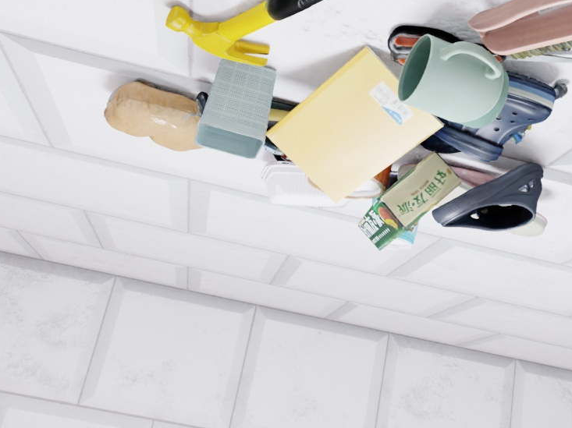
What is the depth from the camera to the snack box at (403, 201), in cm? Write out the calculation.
Opposite edges: (368, 238), (447, 164)
Physical span across the view ≈ 16.7 cm
Span in the image = √((447 - 368)² + (238 - 164)²) = 108 px
Focal length ≈ 720 px
Depth = focal length · physical span / span in the image = 720 · 16.7 / 108 = 111.3 cm
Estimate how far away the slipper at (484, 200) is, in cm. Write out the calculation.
Opposite edges: (434, 220), (542, 169)
Physical span across the view ≈ 17.8 cm
Span in the image = √((542 - 434)² + (220 - 169)²) = 119 px
Depth = focal length · physical span / span in the image = 720 · 17.8 / 119 = 107.7 cm
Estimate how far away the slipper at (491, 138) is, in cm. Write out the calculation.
Opposite edges: (421, 145), (566, 89)
Physical span across the view ≈ 20.6 cm
Span in the image = √((566 - 421)² + (145 - 89)²) = 155 px
Depth = focal length · physical span / span in the image = 720 · 20.6 / 155 = 95.7 cm
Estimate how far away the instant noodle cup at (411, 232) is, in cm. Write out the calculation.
Opposite edges: (410, 165), (401, 249)
Physical span across the view ≈ 15.4 cm
Span in the image = √((410 - 401)² + (249 - 165)²) = 84 px
Depth = focal length · physical span / span in the image = 720 · 15.4 / 84 = 132.0 cm
